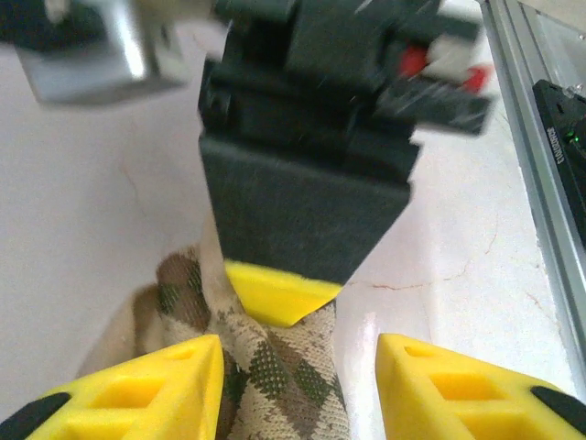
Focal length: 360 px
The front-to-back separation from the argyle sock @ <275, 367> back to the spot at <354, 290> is 7.6 centimetres.
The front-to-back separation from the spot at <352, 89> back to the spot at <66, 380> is 5.7 centimetres.
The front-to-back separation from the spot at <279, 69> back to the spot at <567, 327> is 12.6 centimetres.
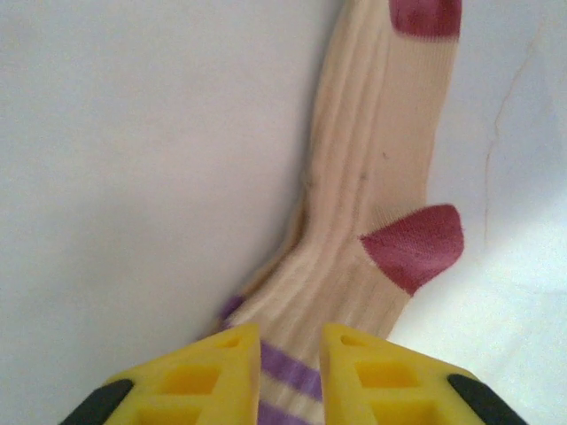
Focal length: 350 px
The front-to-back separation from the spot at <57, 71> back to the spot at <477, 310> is 10.0 centimetres.
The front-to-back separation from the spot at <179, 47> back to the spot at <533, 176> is 11.2 centimetres.
